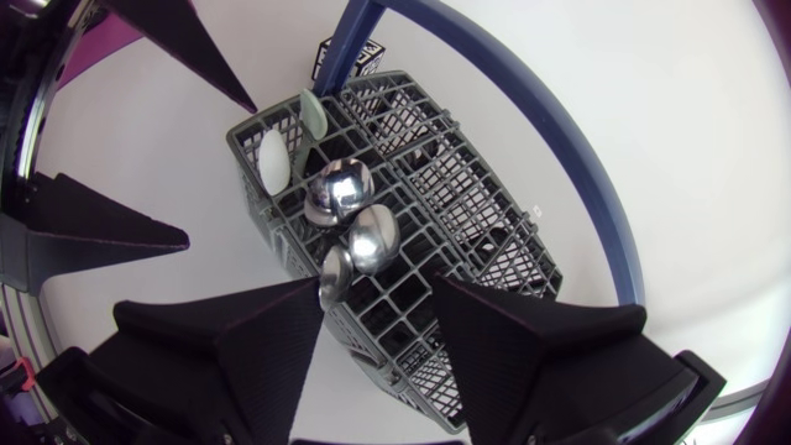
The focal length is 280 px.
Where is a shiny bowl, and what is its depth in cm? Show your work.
Location: (375, 234)
Edges: (374, 205), (374, 273)
Size in pixels = 273 − 205 = 68 px
Real size ≈ 3.1 cm
Depth = focal length × real size ÷ size in pixels = 280 × 3.1 ÷ 68 = 12.8 cm
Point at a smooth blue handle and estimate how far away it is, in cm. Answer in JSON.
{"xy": [435, 16], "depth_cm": 8.6}
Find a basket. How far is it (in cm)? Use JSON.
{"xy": [471, 241], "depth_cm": 16.9}
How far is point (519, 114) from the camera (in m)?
0.485
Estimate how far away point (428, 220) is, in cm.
15.9
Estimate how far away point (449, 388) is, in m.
0.128
